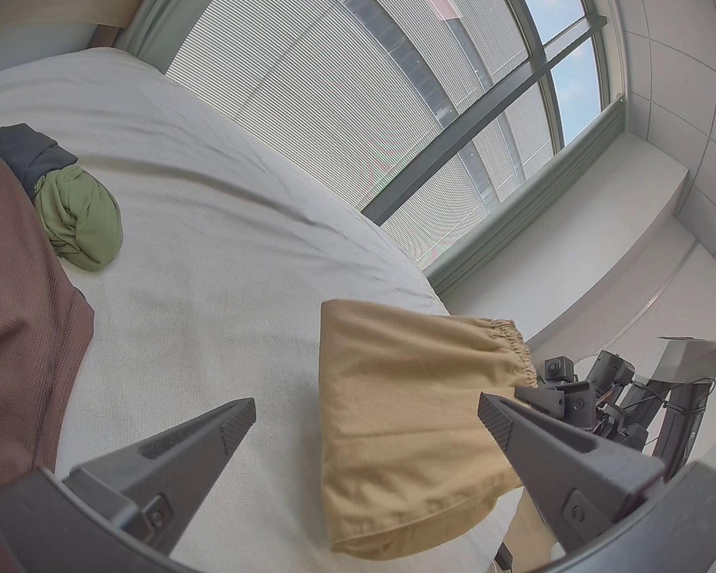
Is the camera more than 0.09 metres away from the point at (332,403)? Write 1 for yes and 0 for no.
1
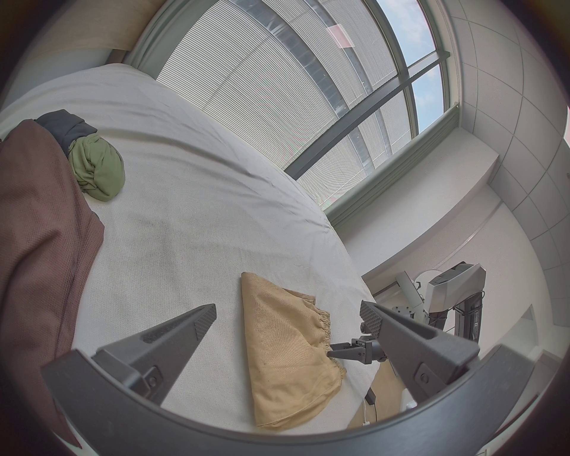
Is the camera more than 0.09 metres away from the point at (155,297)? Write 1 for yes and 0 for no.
1
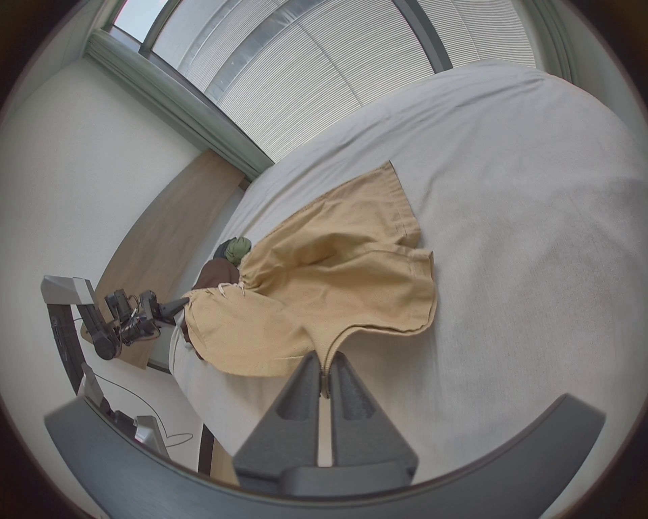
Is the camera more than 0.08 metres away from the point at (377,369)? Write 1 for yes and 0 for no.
1
